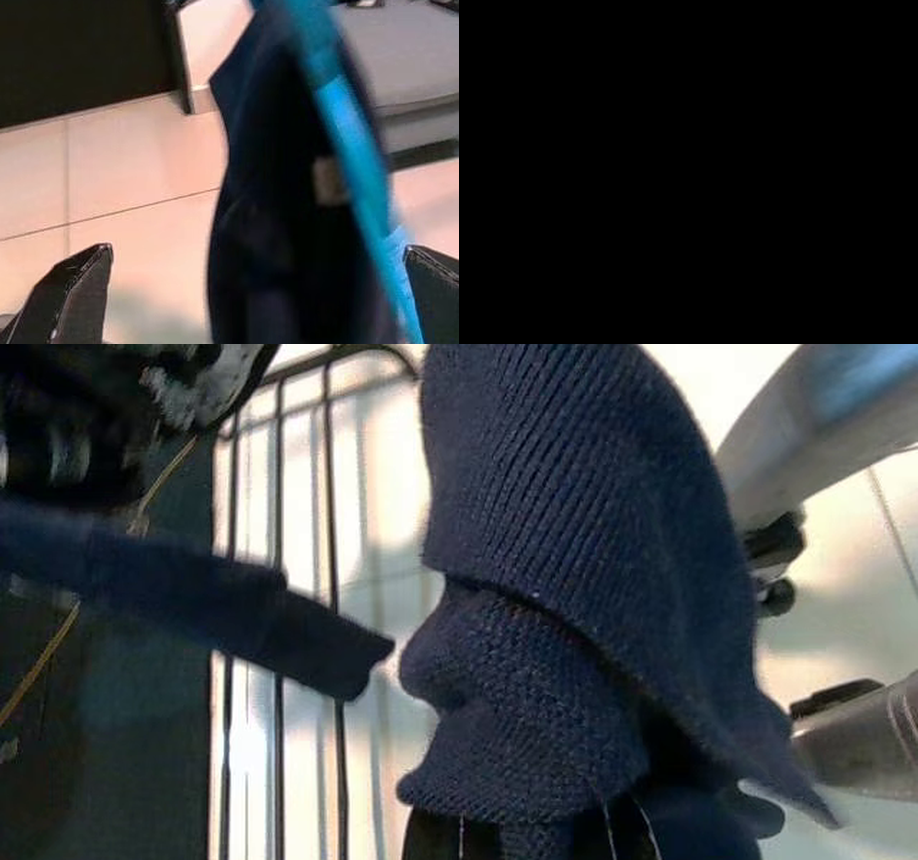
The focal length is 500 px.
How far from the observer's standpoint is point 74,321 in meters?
0.084

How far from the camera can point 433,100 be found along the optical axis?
2.932 ft

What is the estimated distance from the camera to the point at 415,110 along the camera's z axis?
0.923 metres

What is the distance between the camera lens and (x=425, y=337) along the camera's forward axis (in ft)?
0.343

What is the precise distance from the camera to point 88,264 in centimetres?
9.7

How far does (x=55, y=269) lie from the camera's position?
94mm

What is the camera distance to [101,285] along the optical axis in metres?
0.103
